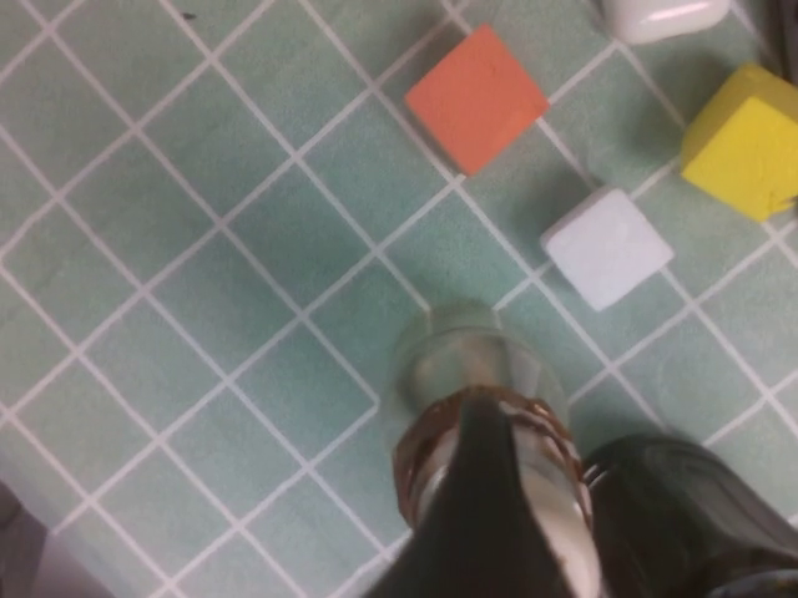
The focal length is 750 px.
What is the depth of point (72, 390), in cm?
34.9
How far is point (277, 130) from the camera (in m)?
0.32
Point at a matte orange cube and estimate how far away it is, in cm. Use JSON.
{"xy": [478, 100], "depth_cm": 28.0}
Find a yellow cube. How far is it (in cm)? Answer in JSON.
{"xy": [741, 142], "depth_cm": 27.5}
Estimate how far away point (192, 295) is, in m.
0.34
